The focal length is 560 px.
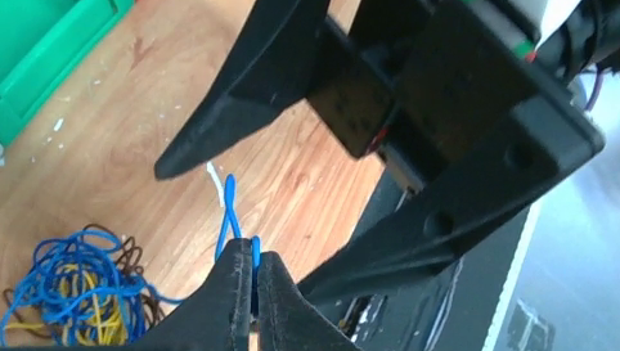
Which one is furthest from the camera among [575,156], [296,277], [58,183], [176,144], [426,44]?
[296,277]

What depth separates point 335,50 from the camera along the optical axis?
0.723 feet

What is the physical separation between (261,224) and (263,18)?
0.209 meters

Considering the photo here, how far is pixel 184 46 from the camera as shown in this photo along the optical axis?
0.382 m

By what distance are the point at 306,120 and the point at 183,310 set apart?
33.9 centimetres

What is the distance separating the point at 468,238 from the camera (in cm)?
19.6

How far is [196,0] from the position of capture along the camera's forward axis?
0.395m

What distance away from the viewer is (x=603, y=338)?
563 mm

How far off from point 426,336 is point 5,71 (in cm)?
35.5

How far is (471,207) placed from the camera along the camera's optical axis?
168 millimetres

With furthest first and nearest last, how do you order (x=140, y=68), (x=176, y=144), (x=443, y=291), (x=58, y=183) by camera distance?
(x=443, y=291) > (x=140, y=68) > (x=58, y=183) > (x=176, y=144)

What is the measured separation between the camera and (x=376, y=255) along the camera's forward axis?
18.3 centimetres

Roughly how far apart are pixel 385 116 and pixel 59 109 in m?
0.213

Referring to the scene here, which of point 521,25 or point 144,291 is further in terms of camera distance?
point 144,291

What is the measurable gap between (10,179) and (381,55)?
0.223 metres

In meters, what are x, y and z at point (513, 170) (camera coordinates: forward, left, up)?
(0.157, -0.055, 0.001)

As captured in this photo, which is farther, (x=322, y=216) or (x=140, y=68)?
(x=322, y=216)

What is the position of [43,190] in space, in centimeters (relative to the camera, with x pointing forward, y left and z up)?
(31.2, 15.7, -0.9)

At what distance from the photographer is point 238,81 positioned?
0.674 ft

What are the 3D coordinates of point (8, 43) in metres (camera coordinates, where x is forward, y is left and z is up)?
(0.315, 0.180, 0.079)

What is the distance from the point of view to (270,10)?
198 millimetres

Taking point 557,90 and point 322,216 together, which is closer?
point 557,90

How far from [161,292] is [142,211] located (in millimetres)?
52
